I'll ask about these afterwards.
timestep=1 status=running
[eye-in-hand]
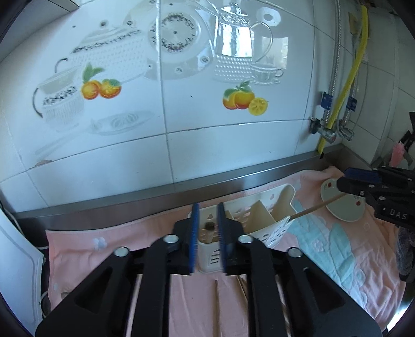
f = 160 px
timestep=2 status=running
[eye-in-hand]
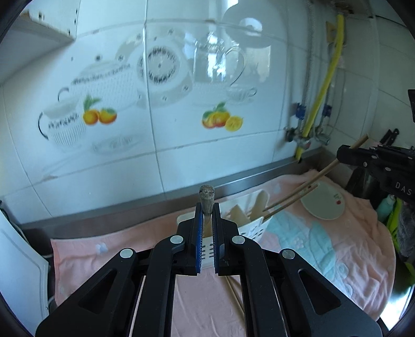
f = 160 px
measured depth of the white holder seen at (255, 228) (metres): 0.300
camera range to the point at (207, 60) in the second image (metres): 0.251
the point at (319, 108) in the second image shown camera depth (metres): 0.412
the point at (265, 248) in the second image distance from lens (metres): 0.362
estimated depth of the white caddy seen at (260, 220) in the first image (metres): 0.269
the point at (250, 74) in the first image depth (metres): 0.242
